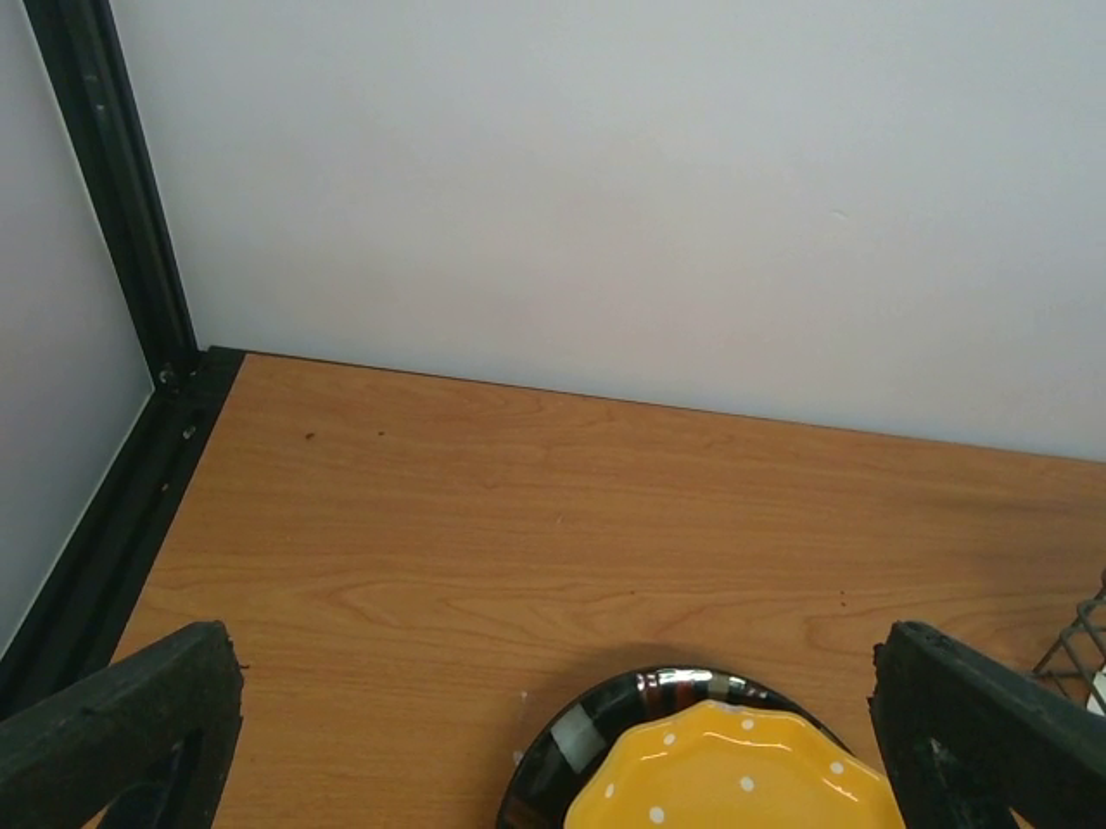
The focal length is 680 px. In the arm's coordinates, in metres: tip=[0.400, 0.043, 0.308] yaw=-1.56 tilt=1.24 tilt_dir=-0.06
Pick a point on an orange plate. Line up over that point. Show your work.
Orange plate: pixel (745, 776)
Where the gripper would land: below the image
Gap right in the image ≈ 0.154 m
Gap up in the image ≈ 0.079 m
Image right, in the arm's axes = (cos(yaw), sin(yaw)) = (cos(-1.56), sin(-1.56)) = (0.011, -1.000)
Image up, in the arm's axes = (-sin(yaw), cos(yaw)) = (1.000, 0.011)
Move = gap right × image right + gap up × image up = 0.154 × (0.011, -1.000) + 0.079 × (1.000, 0.011) = (0.081, -0.153) m
New position = tip + move = (0.400, 0.043) + (0.081, -0.153) = (0.481, -0.110) m
Distance to move = √(0.081² + (-0.153)²) = 0.173 m
Lined up already (within 0.02 m)? 0.173 ≥ 0.02, so no
